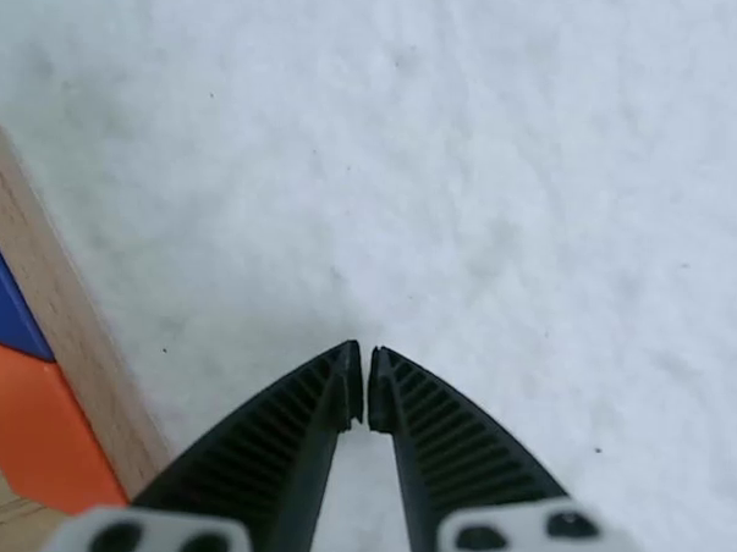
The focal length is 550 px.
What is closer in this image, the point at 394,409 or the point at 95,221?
the point at 394,409

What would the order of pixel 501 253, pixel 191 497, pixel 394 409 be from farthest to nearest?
pixel 501 253, pixel 394 409, pixel 191 497

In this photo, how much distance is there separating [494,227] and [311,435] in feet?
0.208

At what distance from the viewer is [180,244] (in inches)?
5.36

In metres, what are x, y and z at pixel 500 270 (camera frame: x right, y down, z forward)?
(0.031, -0.001, 0.129)

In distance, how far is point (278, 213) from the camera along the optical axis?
0.435ft

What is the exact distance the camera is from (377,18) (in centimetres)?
12.5

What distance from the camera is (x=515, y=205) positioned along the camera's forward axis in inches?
4.98

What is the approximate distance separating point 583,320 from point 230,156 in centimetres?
9.2

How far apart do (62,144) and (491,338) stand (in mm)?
114

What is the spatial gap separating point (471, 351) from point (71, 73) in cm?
11.6

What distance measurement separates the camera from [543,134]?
12.4cm

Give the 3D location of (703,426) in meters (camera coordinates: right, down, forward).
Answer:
(0.079, 0.035, 0.127)

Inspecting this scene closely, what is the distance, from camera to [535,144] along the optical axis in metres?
0.124

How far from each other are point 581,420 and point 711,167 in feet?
0.212

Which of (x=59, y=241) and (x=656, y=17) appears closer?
(x=656, y=17)

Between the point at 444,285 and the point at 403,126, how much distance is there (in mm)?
38

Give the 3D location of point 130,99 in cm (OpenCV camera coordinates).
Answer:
(-5.6, -4.2, 13.3)

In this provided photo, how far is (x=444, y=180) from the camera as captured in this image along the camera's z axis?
0.128 meters

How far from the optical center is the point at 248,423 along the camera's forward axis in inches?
3.94

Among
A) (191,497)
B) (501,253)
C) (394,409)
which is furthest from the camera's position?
(501,253)

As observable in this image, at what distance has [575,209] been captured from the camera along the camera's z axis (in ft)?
0.410
